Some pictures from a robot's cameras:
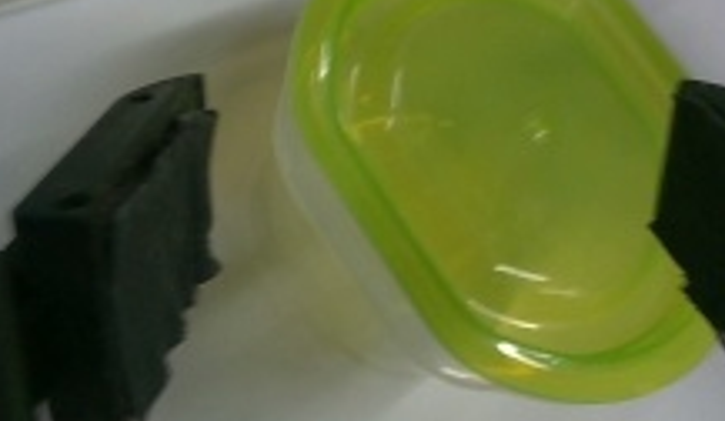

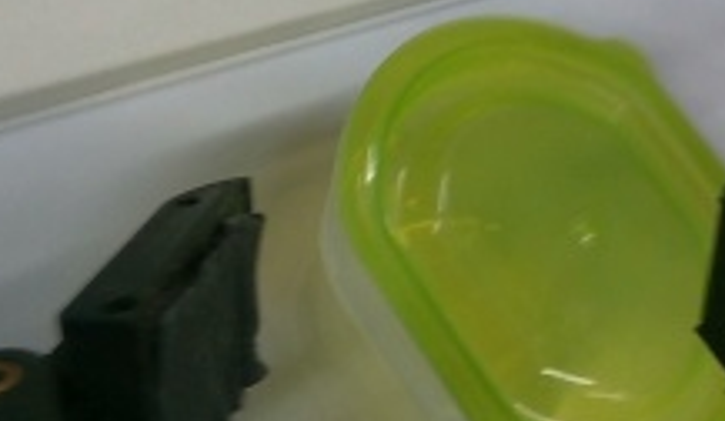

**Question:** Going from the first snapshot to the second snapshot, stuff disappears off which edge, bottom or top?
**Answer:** bottom

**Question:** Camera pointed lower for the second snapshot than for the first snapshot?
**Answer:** no

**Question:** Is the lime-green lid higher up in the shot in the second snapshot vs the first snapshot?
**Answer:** no

